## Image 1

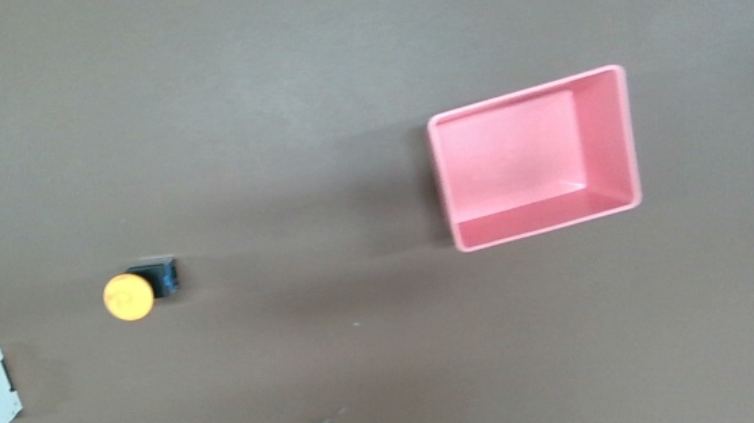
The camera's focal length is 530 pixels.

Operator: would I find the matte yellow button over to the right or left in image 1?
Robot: left
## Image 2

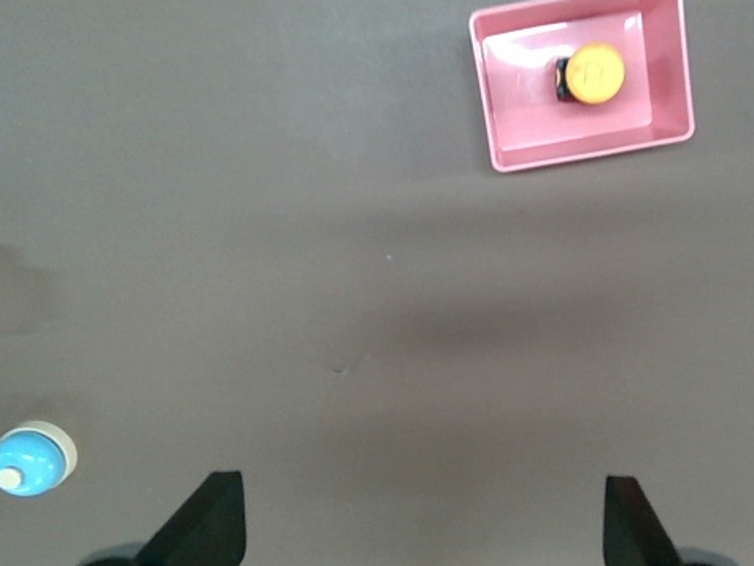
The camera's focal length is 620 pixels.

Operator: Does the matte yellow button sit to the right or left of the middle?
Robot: right
